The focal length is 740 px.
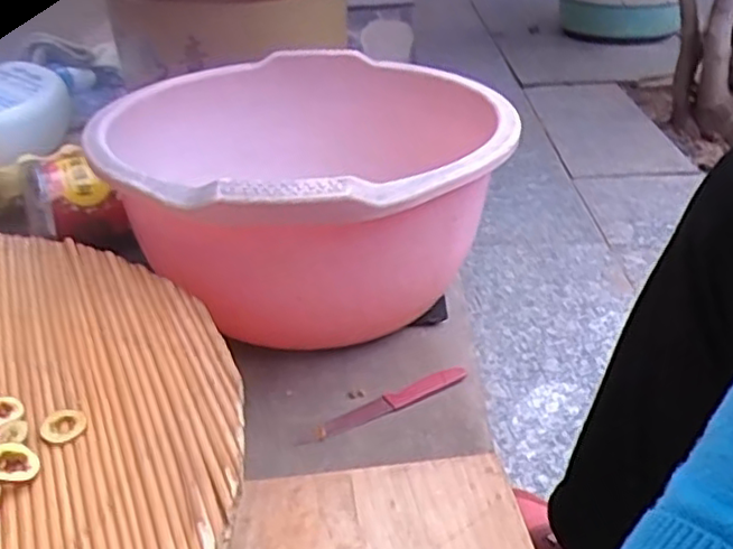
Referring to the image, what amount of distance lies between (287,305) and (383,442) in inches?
5.60

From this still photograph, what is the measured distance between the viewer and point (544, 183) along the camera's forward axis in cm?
151.3

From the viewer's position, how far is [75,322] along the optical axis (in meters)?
0.532

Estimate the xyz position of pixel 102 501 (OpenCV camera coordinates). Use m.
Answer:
(-0.141, 0.121, 0.394)

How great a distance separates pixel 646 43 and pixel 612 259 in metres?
1.481

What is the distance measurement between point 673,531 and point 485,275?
954 mm

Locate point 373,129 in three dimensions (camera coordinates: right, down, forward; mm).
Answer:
(10, -194, 984)

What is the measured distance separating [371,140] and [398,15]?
1075 mm

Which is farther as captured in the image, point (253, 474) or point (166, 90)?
point (166, 90)

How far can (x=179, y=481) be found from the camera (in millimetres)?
404

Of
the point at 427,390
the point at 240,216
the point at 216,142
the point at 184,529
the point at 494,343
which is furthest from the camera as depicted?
the point at 494,343

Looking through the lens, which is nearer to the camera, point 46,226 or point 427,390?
point 427,390

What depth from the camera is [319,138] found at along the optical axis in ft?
3.093

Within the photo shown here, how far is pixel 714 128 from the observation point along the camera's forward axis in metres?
1.795

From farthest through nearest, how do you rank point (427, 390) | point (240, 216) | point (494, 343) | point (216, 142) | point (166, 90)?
point (494, 343) > point (216, 142) > point (166, 90) > point (427, 390) > point (240, 216)

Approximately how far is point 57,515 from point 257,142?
23.42 inches

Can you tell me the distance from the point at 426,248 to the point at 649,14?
2156 mm

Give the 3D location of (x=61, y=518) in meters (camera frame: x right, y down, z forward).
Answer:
(-0.160, 0.128, 0.385)

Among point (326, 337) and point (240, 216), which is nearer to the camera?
point (240, 216)

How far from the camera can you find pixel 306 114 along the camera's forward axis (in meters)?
0.891

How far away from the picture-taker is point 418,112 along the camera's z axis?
39.79 inches

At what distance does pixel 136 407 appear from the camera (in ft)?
1.483

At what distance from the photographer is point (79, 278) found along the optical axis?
582mm
